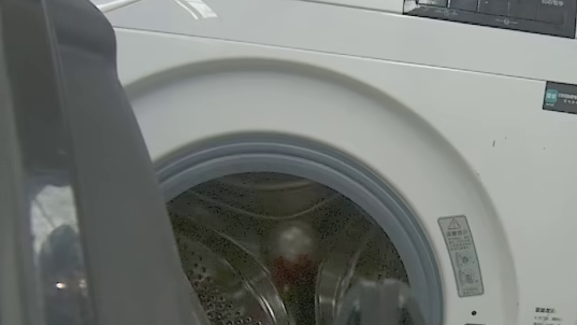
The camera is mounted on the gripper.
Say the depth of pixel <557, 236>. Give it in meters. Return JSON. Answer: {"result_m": 0.435}
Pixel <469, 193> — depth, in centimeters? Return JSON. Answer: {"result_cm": 45.6}
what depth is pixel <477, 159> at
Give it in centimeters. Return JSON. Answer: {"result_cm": 43.9}
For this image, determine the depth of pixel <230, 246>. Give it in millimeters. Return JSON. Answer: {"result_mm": 849}
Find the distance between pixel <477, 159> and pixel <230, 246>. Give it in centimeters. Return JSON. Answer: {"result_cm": 50.2}
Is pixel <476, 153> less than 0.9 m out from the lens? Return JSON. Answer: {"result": true}
